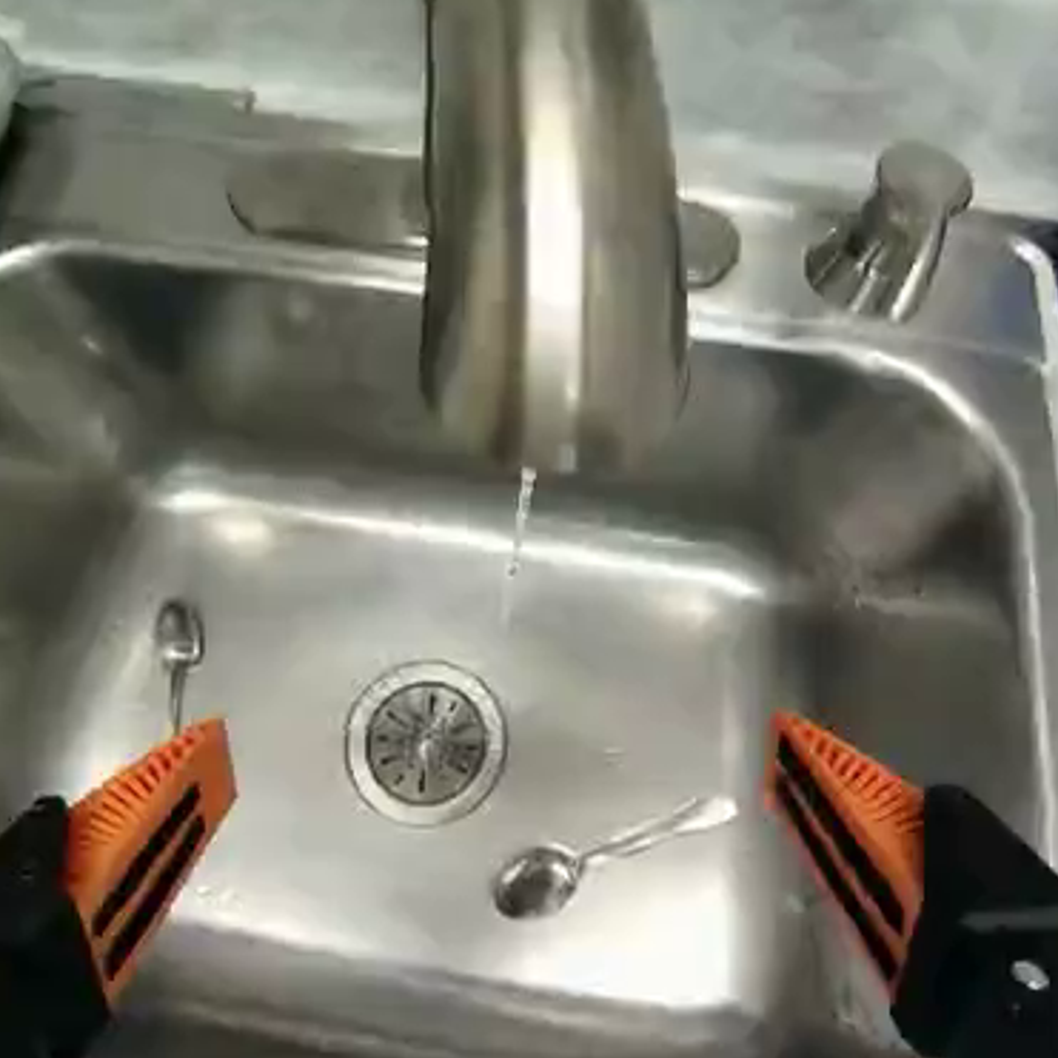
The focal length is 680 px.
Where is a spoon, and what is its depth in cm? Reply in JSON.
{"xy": [540, 876], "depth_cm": 45.3}
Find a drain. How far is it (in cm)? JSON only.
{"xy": [426, 731], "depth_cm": 48.9}
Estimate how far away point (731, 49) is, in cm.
33.1
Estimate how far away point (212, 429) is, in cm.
48.1
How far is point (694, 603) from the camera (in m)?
0.50
